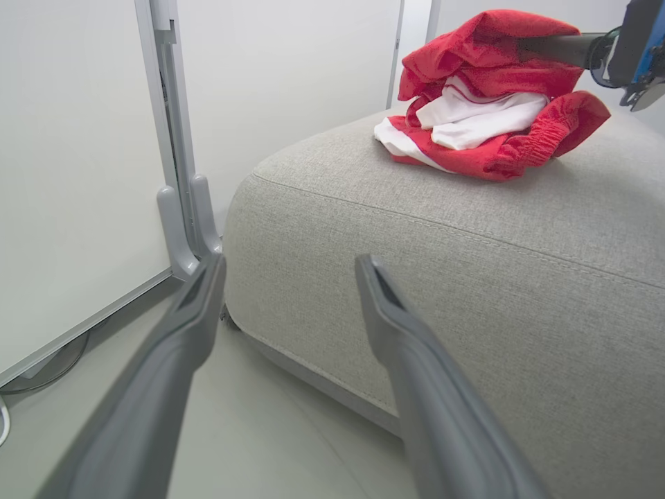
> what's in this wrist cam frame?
Two gripper fingers point toward a rounded upholstered piece with a bundle of red and white fabric on top, next to pale panels and a smooth floor.
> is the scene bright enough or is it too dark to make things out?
Bright and evenly lit
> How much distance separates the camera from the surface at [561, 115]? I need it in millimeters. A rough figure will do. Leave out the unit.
292
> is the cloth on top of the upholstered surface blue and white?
No, it's red and white.
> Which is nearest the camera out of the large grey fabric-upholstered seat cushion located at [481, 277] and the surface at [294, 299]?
large grey fabric-upholstered seat cushion located at [481, 277]
